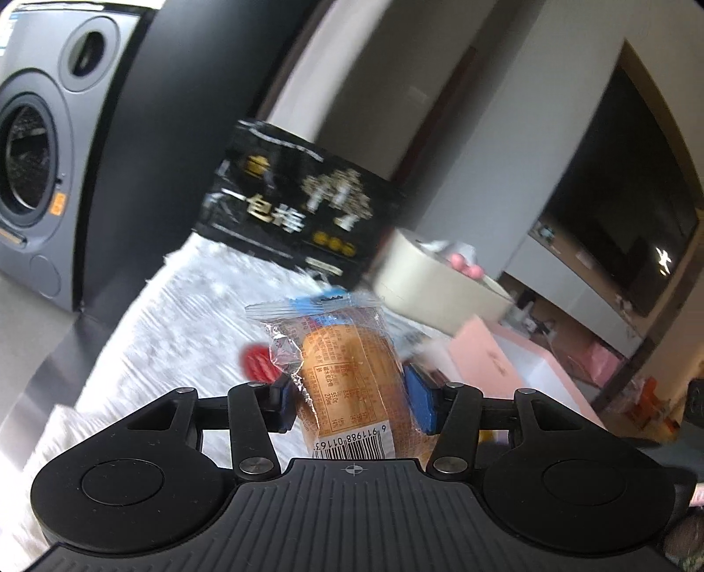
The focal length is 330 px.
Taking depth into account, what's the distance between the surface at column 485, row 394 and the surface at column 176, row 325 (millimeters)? 334 mm.
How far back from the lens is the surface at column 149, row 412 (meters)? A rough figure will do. 0.08 m.
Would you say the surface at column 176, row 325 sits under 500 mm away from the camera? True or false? True.
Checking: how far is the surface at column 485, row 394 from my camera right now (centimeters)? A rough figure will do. 35 cm.
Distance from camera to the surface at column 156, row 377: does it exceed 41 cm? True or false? False.
